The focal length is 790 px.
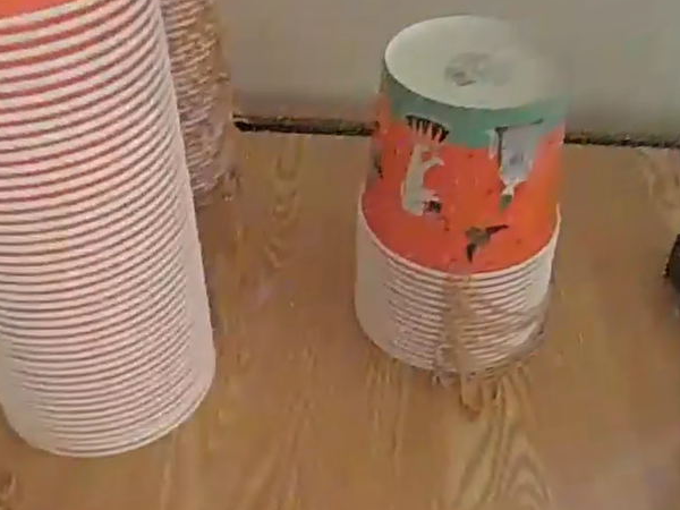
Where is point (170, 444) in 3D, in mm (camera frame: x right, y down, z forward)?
(-128, 144, 603)

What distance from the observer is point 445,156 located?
532 mm

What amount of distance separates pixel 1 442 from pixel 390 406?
0.29 meters

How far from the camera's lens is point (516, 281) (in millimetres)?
609

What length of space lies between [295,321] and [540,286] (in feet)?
0.70

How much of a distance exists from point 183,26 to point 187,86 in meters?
0.06

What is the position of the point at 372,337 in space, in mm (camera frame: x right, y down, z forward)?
(28, 71, 675)

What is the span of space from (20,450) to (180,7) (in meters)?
0.39

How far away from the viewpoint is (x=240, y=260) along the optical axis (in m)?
0.77

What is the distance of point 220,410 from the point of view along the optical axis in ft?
2.06

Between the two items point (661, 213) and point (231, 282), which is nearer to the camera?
point (231, 282)

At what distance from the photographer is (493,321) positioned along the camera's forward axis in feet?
2.00

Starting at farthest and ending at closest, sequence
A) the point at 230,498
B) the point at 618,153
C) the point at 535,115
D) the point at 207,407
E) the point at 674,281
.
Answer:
1. the point at 618,153
2. the point at 674,281
3. the point at 207,407
4. the point at 230,498
5. the point at 535,115

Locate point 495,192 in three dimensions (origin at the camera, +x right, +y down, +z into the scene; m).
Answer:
(0.106, -0.043, 0.528)

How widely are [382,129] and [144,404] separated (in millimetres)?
269

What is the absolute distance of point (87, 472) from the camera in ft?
1.90

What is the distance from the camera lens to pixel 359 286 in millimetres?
689

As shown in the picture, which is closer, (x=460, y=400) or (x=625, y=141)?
(x=460, y=400)

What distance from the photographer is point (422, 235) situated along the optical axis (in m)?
0.57

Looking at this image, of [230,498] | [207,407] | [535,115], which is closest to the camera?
[535,115]

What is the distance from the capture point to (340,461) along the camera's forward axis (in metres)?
0.58

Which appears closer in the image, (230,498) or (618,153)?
(230,498)

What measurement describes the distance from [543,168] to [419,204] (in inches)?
3.79
